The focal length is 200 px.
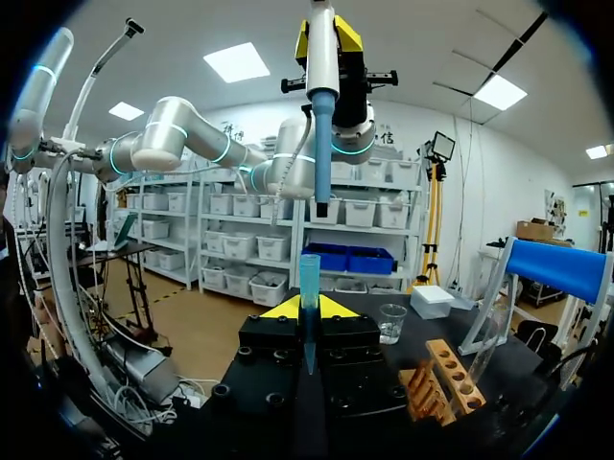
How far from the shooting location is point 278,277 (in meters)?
2.112

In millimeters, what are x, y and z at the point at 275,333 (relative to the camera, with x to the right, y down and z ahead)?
(-18, 55, 90)

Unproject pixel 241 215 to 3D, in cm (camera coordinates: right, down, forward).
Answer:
(-73.9, -9.0, 205.8)

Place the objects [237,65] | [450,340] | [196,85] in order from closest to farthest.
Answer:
[450,340], [237,65], [196,85]

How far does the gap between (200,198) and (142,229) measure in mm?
1466

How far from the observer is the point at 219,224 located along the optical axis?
2.534 meters

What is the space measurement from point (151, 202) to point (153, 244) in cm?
71.7

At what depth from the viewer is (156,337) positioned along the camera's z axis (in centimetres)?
103.1

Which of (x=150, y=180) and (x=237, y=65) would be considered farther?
(x=150, y=180)

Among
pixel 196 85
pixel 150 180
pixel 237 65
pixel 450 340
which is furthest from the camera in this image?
pixel 150 180

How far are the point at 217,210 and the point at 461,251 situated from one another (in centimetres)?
308.2

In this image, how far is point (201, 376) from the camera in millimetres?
860

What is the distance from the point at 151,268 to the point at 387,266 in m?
3.131

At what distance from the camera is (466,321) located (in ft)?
1.366

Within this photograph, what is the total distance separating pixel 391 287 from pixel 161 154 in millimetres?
2416

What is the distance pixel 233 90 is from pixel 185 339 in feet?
9.498

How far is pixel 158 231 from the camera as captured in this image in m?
2.381

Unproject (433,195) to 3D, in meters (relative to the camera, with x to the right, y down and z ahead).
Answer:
(1.084, -0.254, 1.552)

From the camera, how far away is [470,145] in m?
2.020

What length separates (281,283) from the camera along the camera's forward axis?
77.47 inches

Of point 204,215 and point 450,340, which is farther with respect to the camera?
point 204,215

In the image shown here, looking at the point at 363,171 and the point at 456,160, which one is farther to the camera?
the point at 456,160

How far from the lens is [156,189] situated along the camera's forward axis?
8.994 ft
